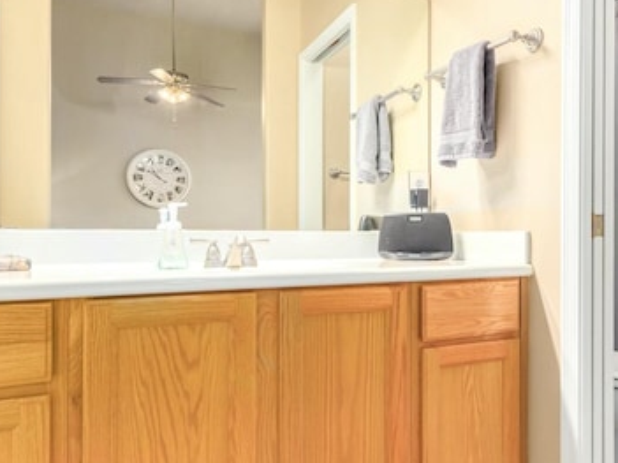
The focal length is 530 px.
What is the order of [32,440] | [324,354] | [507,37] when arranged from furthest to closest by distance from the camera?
[507,37]
[324,354]
[32,440]

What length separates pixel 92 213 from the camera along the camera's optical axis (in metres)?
1.60

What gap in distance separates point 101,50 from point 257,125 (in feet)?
1.59

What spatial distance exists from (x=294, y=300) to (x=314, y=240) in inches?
25.3

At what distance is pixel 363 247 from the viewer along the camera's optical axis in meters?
1.90

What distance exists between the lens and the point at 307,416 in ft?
4.02

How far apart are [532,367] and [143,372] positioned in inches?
40.5

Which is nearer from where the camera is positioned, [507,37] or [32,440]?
[32,440]

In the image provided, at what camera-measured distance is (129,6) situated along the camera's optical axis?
164 cm

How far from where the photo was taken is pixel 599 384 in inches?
51.7

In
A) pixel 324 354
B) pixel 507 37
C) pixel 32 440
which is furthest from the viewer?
pixel 507 37

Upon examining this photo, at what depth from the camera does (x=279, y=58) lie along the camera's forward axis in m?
1.81

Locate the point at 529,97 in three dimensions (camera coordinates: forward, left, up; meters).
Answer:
(1.46, -0.64, 0.39)

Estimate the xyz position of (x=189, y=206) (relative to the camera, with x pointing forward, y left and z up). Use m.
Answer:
(1.70, 0.35, 0.08)

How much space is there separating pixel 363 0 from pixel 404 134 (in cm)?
50

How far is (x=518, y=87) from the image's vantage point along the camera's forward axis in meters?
1.50

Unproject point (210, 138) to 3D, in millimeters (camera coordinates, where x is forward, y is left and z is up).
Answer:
(1724, 297, 293)

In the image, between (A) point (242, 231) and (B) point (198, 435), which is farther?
(A) point (242, 231)

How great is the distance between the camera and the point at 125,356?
1.09 m

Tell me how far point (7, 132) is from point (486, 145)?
4.38 ft

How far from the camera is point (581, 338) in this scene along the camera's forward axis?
4.26 ft

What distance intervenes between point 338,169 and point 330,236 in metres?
0.24

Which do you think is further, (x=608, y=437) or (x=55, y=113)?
(x=55, y=113)
